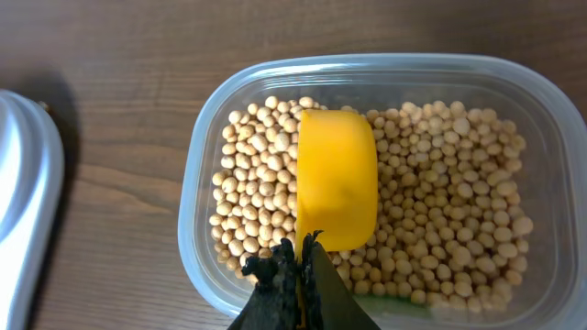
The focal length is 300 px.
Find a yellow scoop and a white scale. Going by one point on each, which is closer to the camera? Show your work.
Yellow scoop: pixel (337, 154), depth ≈ 11.3 cm
White scale: pixel (31, 147), depth ≈ 21.5 cm
Compare the depths: 11.3 < 21.5
Closer: yellow scoop
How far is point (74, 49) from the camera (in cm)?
27.1
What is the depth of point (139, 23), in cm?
26.1
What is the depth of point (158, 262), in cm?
20.6
